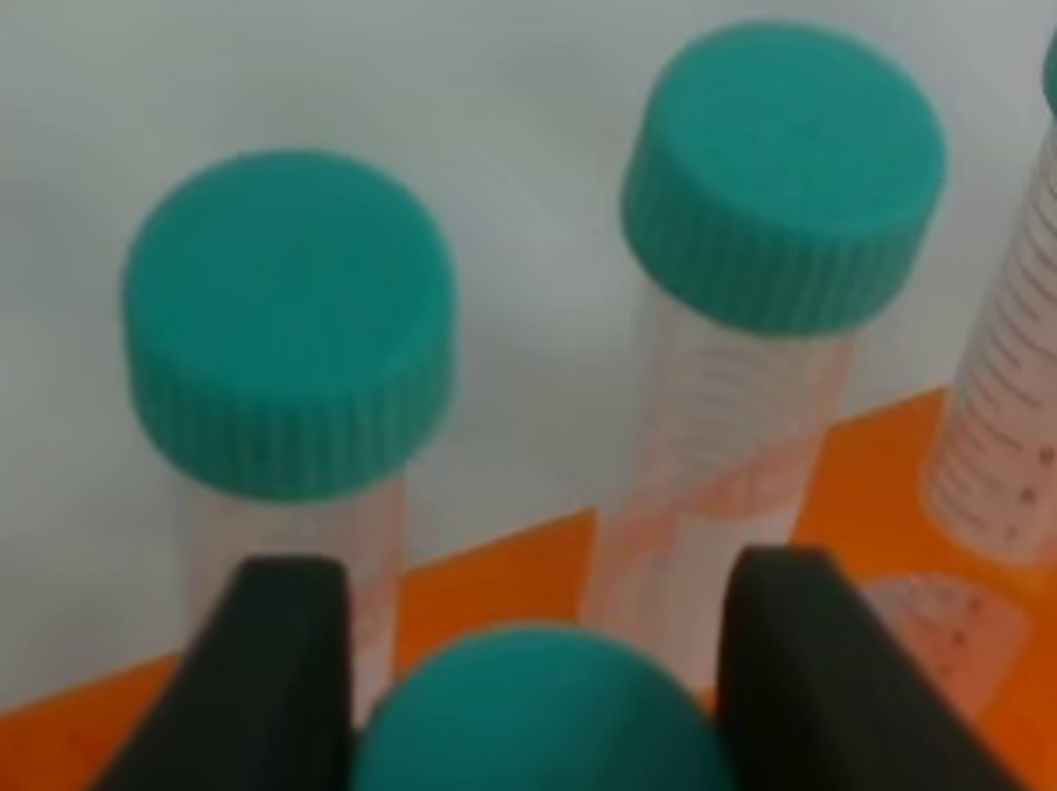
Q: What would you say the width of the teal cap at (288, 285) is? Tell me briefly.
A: Roughly 0.8 inches.
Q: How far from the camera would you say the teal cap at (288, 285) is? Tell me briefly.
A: 5.2 inches from the camera.
